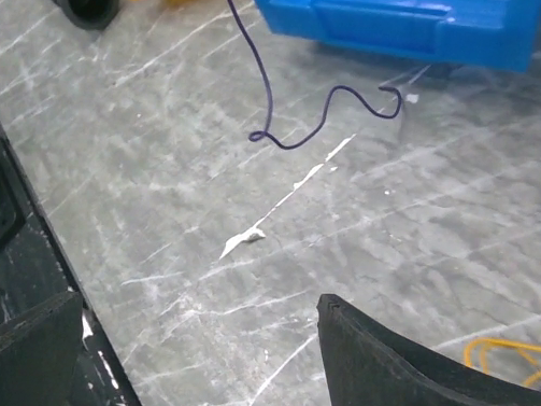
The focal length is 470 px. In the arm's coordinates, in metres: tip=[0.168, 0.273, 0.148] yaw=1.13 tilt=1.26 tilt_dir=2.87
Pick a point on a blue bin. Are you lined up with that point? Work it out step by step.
Blue bin: pixel (433, 25)
Going straight down, the gripper lands at: (320, 350)
Error right in the image ≈ 0.085 m
Error up in the image ≈ 0.147 m
Image right, in the arm's axes = (cos(yaw), sin(yaw)) = (cos(1.13), sin(1.13)) = (0.427, 0.904)
Image up, in the arm's axes = (-sin(yaw), cos(yaw)) = (-0.904, 0.427)
Move = error right × image right + error up × image up = 0.085 × (0.427, 0.904) + 0.147 × (-0.904, 0.427) = (-0.097, 0.140) m
Goal = tip + move = (0.168, 0.273) + (-0.097, 0.140) = (0.071, 0.413) m
Length of the move = √((-0.097)² + 0.140²) = 0.170 m
Lined up (within 0.02 m)? 0.170 ≥ 0.02, so no
